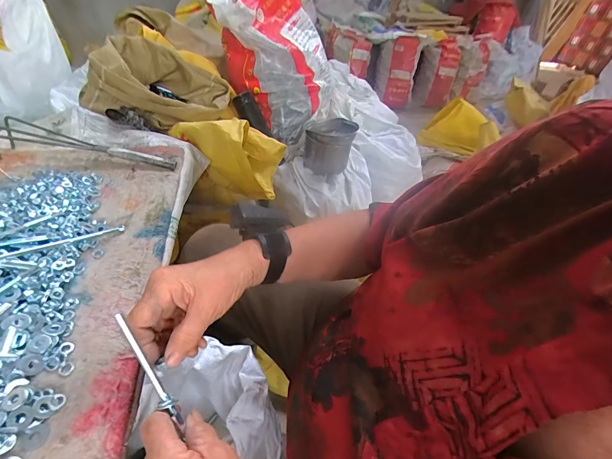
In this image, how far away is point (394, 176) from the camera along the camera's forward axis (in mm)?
1147

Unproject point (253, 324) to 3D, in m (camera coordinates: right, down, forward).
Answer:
(-0.080, 0.144, 0.483)

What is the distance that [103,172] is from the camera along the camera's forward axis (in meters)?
0.554

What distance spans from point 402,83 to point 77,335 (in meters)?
2.611

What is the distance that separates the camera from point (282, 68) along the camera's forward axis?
0.880m

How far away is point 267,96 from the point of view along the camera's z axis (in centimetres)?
92.1

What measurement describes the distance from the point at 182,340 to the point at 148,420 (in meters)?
0.063

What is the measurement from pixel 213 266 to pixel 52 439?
0.198 m

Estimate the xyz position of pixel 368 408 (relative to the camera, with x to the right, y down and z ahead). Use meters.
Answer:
(0.048, 0.136, 0.241)

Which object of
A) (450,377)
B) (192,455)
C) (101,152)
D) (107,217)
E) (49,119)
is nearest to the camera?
(450,377)

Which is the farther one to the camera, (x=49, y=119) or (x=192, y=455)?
(x=49, y=119)

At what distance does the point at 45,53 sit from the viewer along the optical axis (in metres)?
0.981

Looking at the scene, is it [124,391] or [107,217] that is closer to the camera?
[124,391]

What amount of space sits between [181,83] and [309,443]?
84.4 cm

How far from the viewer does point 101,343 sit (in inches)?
13.25

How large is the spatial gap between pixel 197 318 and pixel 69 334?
0.563 feet

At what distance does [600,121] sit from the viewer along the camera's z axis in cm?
18.8

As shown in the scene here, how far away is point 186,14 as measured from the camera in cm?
203.2

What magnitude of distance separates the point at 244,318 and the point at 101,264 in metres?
0.207

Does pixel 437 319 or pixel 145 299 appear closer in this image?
pixel 437 319

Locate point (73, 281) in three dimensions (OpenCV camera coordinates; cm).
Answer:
(-28.4, 6.4, 38.6)

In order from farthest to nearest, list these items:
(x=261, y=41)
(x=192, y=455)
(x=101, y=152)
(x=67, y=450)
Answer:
(x=261, y=41)
(x=101, y=152)
(x=67, y=450)
(x=192, y=455)

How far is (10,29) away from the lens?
36.56 inches
